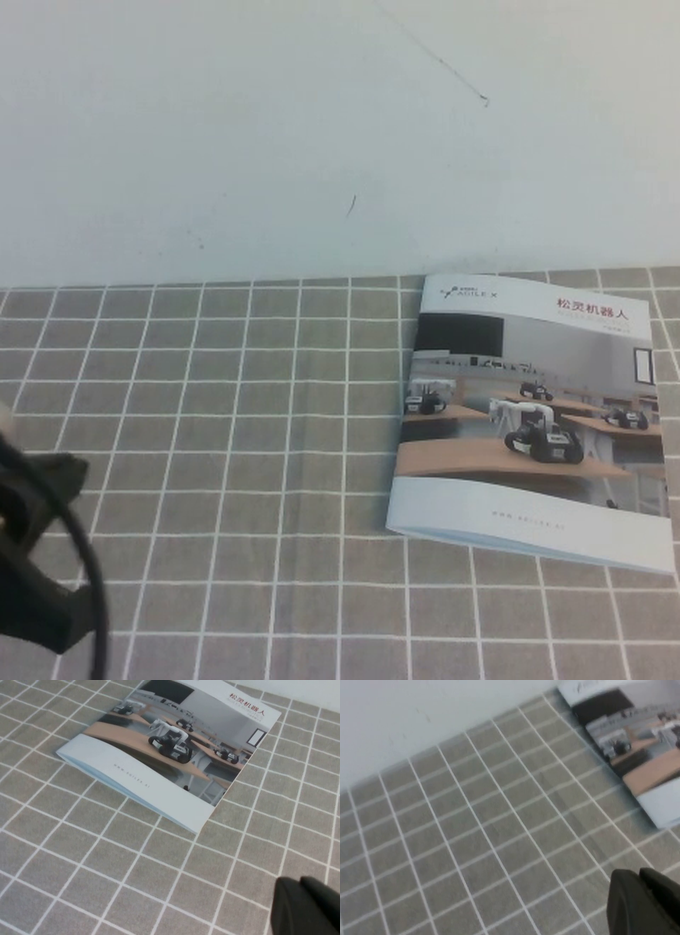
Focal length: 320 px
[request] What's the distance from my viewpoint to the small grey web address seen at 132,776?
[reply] Relative to the camera, the small grey web address seen at 132,776 sits at a depth of 15.7 inches.
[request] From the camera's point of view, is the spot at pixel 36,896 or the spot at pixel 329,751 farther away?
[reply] Of the two, the spot at pixel 329,751 and the spot at pixel 36,896, the farther is the spot at pixel 329,751.
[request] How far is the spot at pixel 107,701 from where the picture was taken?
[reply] From the viewpoint of this photo, the spot at pixel 107,701 is 19.9 inches away.
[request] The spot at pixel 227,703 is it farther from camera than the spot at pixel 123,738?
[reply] yep
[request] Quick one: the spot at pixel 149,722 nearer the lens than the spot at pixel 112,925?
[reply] nope
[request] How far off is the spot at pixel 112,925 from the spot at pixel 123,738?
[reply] The distance from the spot at pixel 123,738 to the spot at pixel 112,925 is 9.8 inches.
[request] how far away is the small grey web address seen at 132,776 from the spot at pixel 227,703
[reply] The vector from the spot at pixel 227,703 to the small grey web address seen at 132,776 has a length of 9.1 inches.
